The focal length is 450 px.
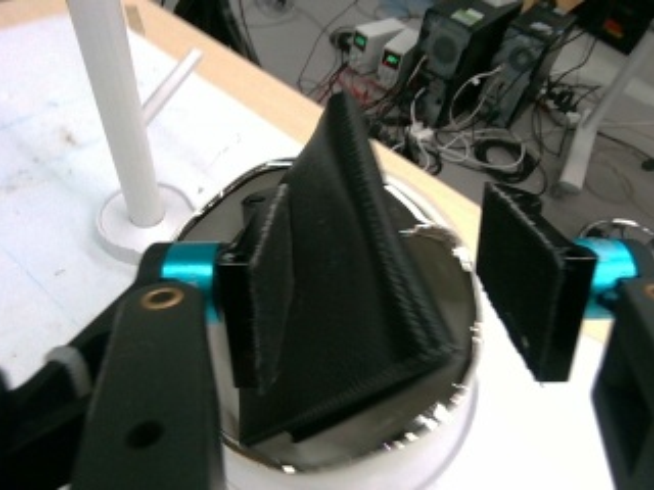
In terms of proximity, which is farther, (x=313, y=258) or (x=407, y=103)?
(x=407, y=103)

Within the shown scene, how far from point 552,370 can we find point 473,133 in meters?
1.554

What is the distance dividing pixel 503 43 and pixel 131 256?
149.7 centimetres

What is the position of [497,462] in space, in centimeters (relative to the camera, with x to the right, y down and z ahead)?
(8.9, 11.4, 22.6)

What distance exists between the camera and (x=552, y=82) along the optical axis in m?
1.702

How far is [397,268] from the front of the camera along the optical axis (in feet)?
0.404

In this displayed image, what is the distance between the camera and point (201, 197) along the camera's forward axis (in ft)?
1.046

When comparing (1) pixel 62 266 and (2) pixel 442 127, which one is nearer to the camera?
(1) pixel 62 266

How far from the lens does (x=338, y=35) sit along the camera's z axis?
1923 millimetres

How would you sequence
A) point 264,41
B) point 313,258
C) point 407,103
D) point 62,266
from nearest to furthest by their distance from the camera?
point 313,258, point 62,266, point 407,103, point 264,41

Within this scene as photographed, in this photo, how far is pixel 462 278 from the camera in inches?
6.53

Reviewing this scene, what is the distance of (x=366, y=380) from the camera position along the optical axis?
0.405 ft

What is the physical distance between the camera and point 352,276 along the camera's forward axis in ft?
0.441

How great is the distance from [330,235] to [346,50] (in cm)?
189.0

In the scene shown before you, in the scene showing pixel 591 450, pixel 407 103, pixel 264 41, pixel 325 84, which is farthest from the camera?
pixel 264 41

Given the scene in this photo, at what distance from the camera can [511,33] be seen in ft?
4.544

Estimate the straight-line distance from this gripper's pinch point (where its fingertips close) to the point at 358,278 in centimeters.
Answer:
2.1

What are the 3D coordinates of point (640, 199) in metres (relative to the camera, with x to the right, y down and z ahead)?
(1.037, -0.152, 1.402)

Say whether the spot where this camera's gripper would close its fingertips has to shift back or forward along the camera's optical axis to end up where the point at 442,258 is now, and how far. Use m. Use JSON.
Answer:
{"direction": "forward", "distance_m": 0.056}

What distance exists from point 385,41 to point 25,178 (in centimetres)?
157.0

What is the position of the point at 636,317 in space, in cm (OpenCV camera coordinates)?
(4.8, 1.1, 6.6)

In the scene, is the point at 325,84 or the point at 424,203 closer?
the point at 424,203

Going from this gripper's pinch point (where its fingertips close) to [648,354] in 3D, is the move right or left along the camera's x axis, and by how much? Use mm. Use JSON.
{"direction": "right", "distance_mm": 31}

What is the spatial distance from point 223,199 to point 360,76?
5.345 ft

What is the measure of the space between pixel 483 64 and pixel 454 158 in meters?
0.332

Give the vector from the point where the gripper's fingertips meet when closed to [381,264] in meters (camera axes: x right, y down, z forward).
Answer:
(0.000, -0.001, 0.013)

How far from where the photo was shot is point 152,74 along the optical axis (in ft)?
1.333
